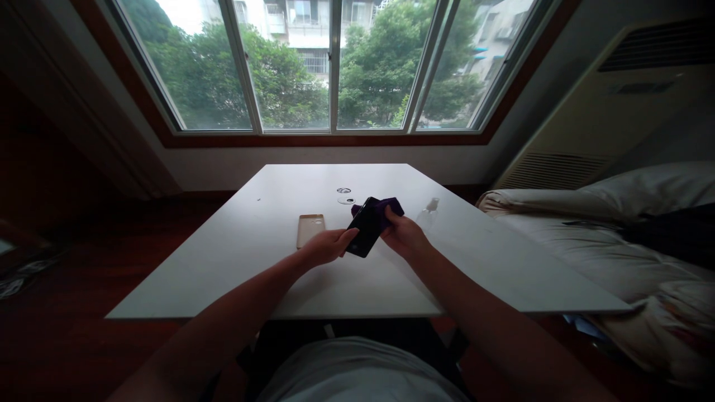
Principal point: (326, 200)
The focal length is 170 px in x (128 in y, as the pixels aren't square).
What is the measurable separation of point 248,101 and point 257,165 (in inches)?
31.28

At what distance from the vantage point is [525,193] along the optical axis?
1.213 metres

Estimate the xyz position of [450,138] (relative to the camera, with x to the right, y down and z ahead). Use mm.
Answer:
(1281, -850, 1800)

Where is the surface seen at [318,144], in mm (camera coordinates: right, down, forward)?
(-78, -749, 1762)

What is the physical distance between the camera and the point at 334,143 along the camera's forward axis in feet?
5.744

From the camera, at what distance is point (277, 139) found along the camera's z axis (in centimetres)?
169.8

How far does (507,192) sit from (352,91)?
29.331ft

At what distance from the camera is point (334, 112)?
58.96 inches

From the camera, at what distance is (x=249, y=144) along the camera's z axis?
5.765ft

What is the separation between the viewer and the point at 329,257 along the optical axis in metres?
0.337

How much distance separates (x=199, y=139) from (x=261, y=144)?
583mm

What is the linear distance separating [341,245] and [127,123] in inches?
91.58

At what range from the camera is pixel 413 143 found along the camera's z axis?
1798 millimetres

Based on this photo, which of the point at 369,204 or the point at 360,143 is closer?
the point at 369,204

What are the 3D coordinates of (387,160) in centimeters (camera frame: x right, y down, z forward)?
(67.5, -58.6, 193.3)

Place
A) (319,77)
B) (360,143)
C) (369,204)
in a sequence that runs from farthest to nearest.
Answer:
(319,77)
(360,143)
(369,204)

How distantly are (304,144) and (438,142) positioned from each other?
1.411m

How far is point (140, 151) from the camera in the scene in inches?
67.53

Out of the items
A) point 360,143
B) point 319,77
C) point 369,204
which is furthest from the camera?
point 319,77

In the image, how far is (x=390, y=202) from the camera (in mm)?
379

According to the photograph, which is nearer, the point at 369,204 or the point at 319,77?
the point at 369,204

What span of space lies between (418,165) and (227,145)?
2122 millimetres

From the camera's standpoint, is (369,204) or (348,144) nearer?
(369,204)
